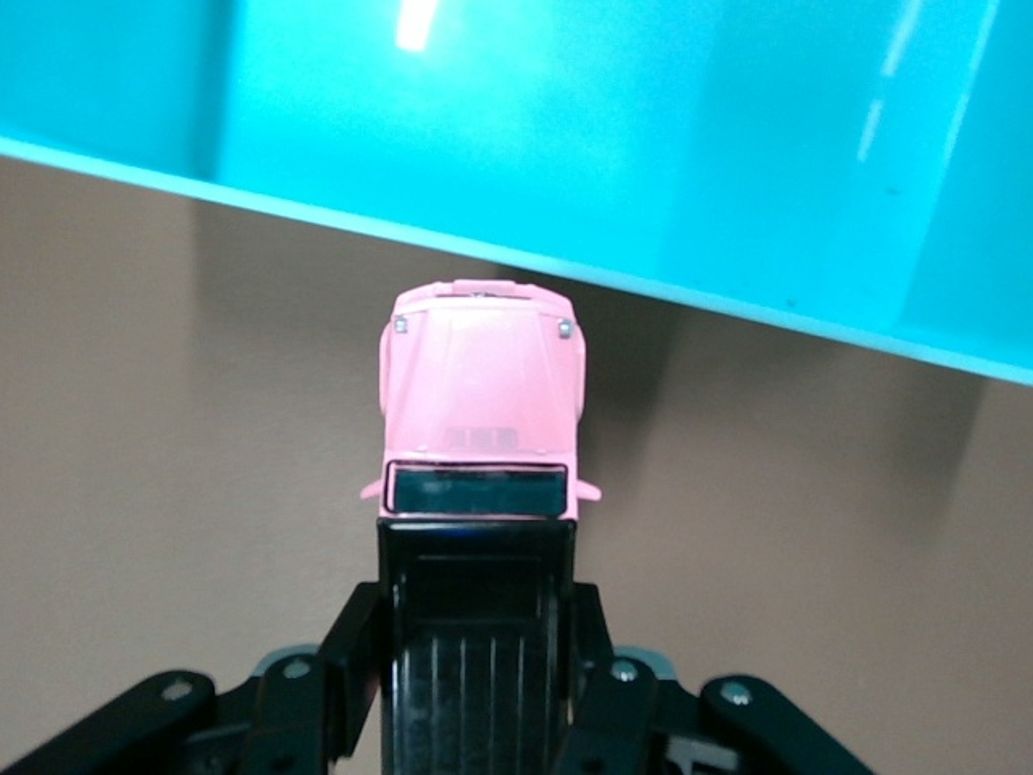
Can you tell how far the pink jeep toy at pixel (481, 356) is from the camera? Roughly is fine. 6 in.
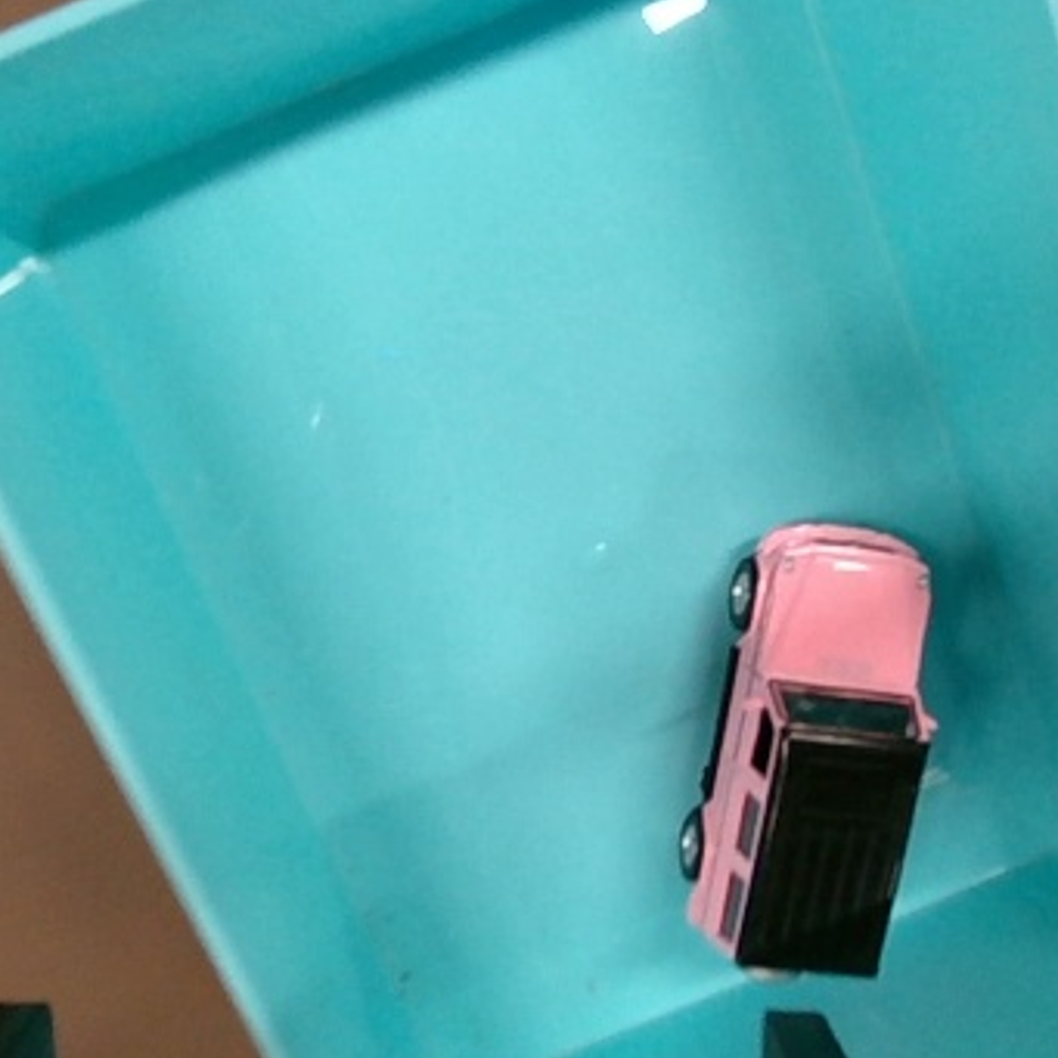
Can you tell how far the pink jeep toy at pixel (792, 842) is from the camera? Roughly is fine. 11 in.
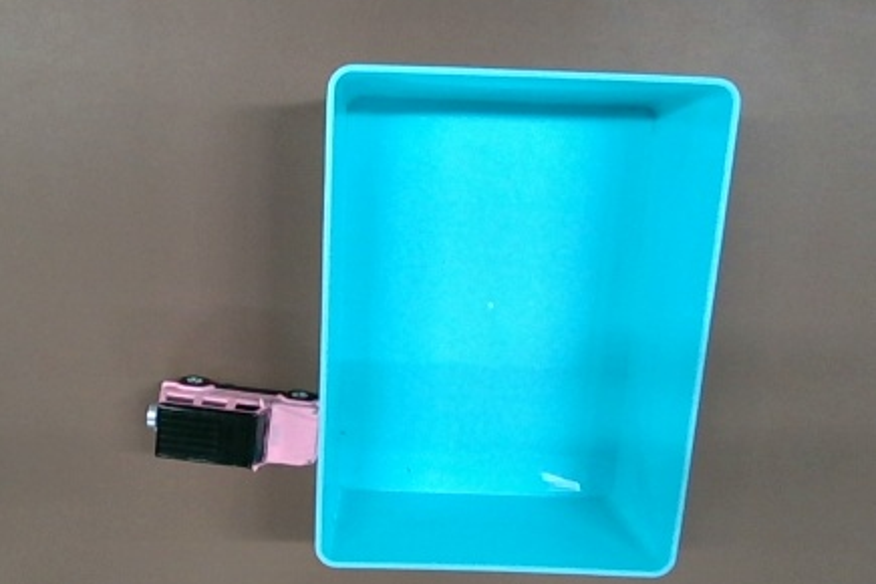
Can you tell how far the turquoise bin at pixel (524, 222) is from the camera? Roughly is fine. 22 in.
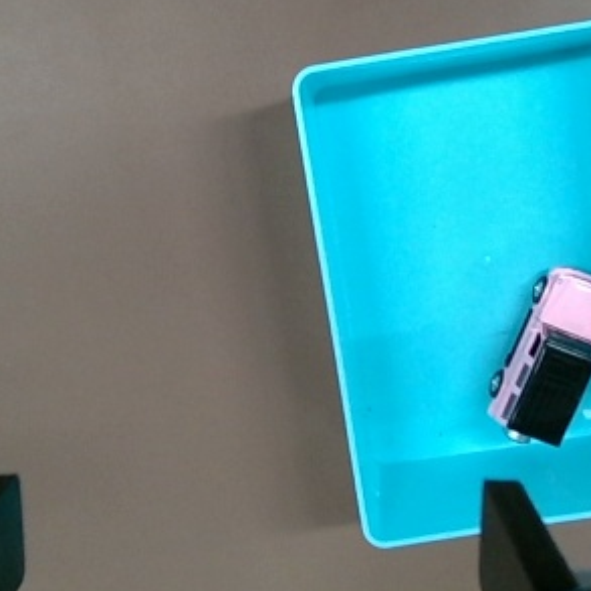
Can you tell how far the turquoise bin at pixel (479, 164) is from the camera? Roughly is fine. 23 in.
